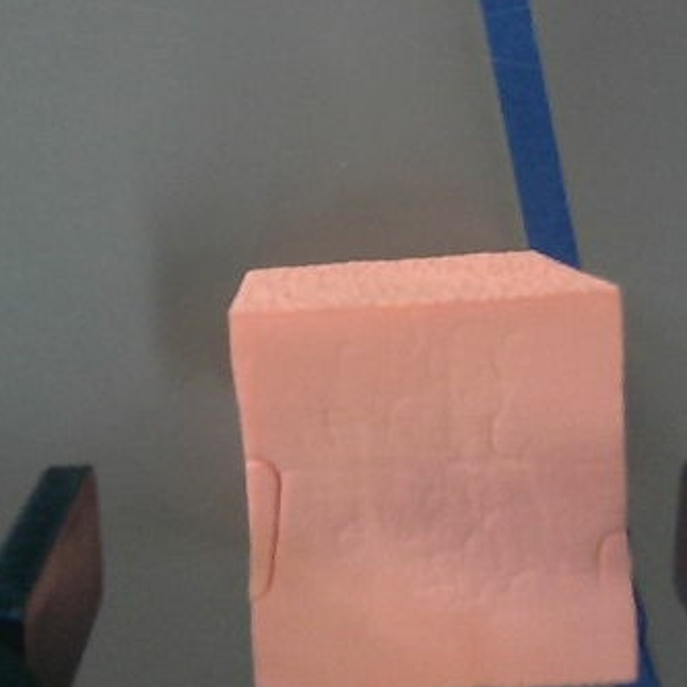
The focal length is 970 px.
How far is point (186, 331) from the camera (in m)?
0.202
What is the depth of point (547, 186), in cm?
20.0
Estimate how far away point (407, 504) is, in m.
0.144
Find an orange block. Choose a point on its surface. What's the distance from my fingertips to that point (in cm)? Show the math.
Where the fingertips would meet: pixel (385, 492), depth: about 15.9 cm
Orange block: pixel (434, 401), depth: about 14.3 cm
Forward = object depth - fingertip depth = 14.3 - 15.9 = -1.6 cm
Right of the fingertips: about 0.6 cm
Down from the fingertips: about -1.8 cm
Total distance = sqrt(forward^2 + right^2 + down^2) = sqrt((-1.6)^2 + 0.6^2 + (-1.8)^2) = 2.5 cm
